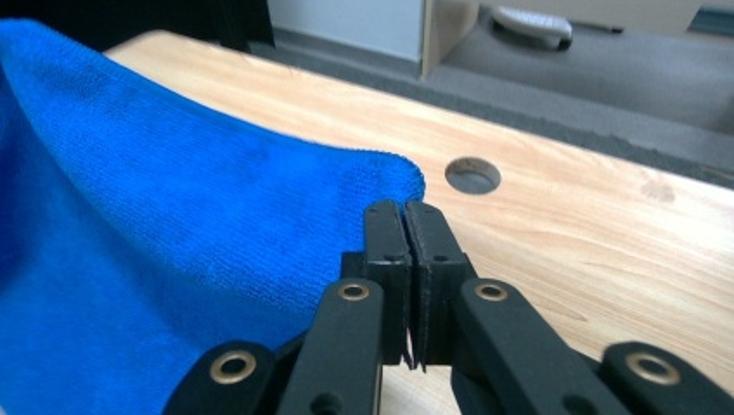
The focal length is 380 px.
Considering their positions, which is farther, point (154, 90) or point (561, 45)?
point (561, 45)

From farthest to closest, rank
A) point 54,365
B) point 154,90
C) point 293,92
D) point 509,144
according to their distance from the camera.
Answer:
point 293,92
point 509,144
point 54,365
point 154,90

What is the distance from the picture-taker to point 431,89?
147.8cm

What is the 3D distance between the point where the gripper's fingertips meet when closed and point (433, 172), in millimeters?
244

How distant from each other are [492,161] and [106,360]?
0.333 m

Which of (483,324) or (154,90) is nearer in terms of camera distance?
(483,324)

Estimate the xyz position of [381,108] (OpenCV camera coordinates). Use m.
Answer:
(0.017, -0.110, 0.420)

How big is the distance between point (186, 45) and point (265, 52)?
1.210 m

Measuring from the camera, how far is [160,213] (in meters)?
0.180

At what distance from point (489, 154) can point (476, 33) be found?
166.9cm

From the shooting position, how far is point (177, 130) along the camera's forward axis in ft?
0.631

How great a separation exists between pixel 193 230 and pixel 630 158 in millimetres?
1360

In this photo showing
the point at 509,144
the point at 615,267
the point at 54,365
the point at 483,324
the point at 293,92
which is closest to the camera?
the point at 483,324

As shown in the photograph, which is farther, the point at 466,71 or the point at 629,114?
the point at 466,71

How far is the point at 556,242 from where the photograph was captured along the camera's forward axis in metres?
0.288

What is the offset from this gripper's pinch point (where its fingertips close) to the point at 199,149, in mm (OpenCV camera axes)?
(-93, -36, 78)

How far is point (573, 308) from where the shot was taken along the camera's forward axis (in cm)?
25.2

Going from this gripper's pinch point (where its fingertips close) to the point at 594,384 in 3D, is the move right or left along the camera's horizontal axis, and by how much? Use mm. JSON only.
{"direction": "right", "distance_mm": 21}

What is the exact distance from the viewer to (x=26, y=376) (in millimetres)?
225

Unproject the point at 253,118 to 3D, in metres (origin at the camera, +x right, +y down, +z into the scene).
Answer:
(-0.125, -0.098, 0.416)

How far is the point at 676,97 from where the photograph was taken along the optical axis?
53.93 inches

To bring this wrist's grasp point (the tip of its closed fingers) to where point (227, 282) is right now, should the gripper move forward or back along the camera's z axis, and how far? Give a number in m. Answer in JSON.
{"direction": "forward", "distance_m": 0.052}

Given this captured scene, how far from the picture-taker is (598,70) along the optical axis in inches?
59.60

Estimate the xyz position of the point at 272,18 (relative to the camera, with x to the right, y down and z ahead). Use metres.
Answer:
(-0.435, -0.878, 1.738)

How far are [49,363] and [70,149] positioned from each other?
5.44 inches

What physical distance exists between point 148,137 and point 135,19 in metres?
1.308

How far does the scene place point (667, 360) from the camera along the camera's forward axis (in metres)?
0.054
